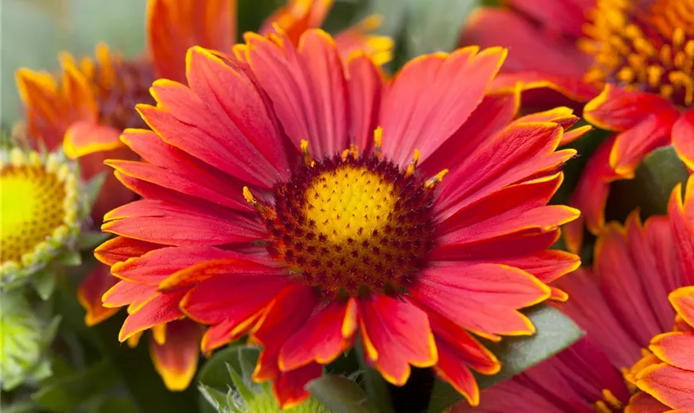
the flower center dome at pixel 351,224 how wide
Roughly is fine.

0.03m.

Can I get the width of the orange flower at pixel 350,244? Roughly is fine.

0.07m.

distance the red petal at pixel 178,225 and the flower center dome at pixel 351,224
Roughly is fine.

0.03m.

